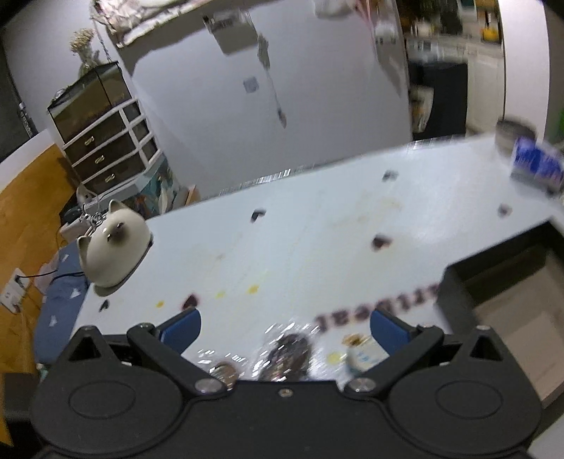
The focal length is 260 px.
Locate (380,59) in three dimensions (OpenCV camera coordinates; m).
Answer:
(0.397, -0.789, 0.862)

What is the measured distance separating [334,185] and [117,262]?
0.454 m

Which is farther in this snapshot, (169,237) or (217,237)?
(169,237)

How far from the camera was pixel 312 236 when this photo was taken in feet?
1.351

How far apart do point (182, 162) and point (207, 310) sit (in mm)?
990

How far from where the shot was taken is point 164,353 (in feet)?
0.218

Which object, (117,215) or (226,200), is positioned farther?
(226,200)

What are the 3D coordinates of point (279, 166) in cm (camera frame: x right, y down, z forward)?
(-4.1, -36.7, 119.1)

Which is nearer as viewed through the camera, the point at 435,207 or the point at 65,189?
the point at 435,207

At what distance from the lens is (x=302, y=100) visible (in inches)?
39.13

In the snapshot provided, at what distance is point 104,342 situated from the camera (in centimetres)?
6.5

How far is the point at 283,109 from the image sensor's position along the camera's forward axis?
1017 mm

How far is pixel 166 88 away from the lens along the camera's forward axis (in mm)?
881

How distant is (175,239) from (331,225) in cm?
31.6

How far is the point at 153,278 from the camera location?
443mm

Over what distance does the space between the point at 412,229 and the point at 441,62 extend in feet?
3.955

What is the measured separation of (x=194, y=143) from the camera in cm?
108.1
